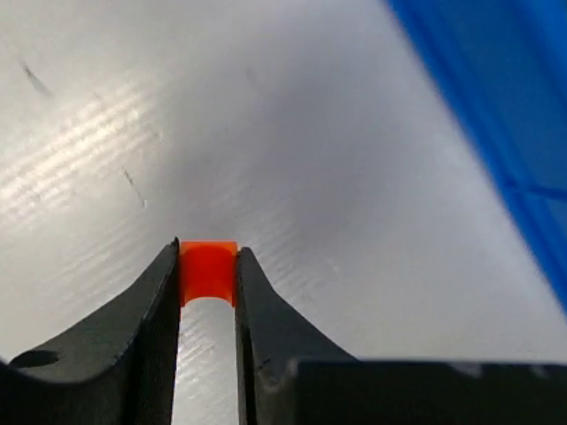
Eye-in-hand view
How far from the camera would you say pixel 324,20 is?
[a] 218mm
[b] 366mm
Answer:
[a] 218mm
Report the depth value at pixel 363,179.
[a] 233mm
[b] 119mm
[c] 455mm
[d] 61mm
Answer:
[a] 233mm
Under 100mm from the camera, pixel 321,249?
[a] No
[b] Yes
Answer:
[a] No
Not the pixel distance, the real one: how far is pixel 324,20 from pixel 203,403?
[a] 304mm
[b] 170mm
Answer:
[b] 170mm
